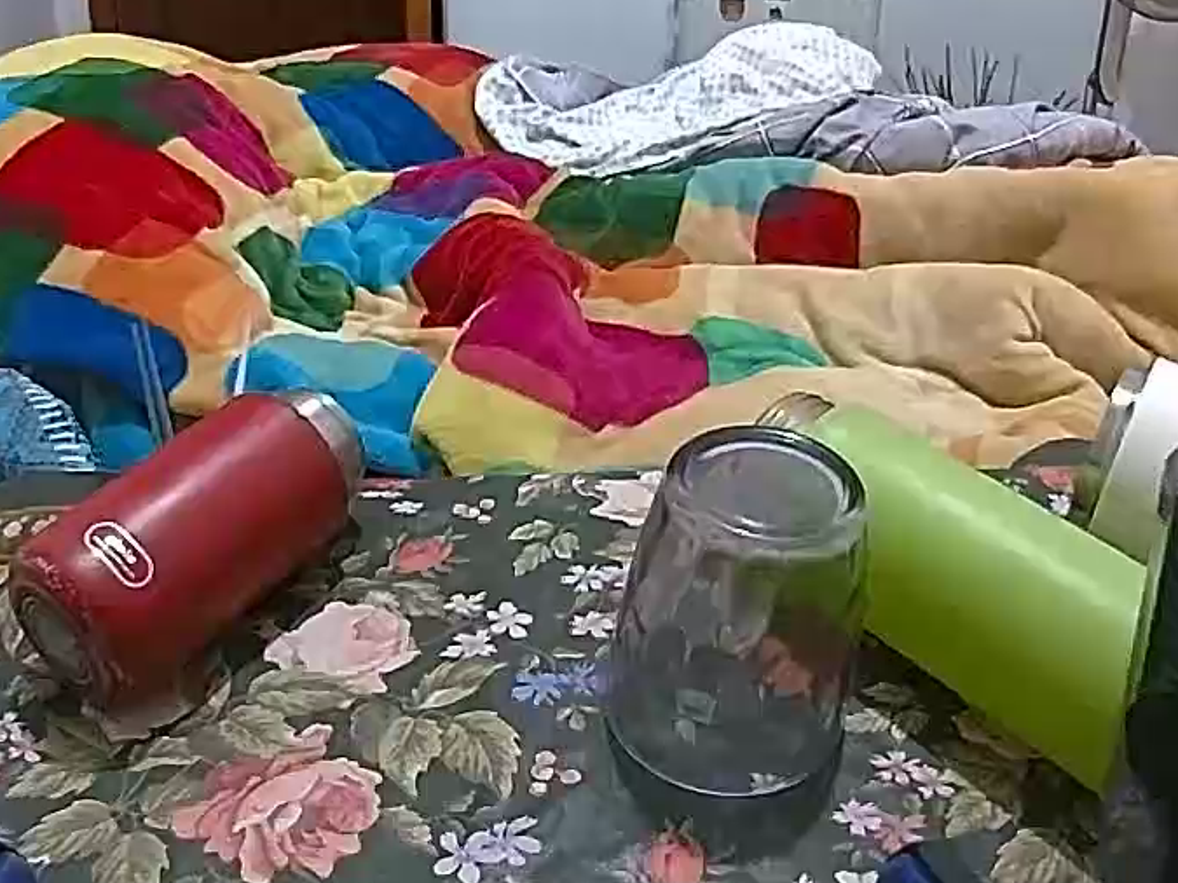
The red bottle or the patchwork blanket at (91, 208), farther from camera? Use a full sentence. Between the patchwork blanket at (91, 208) and the red bottle, the one that lies farther from the camera is the patchwork blanket.
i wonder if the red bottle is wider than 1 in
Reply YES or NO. YES
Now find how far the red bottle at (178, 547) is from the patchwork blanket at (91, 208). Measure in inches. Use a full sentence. The distance of the patchwork blanket at (91, 208) from the red bottle at (178, 547) is about 18.6 in.
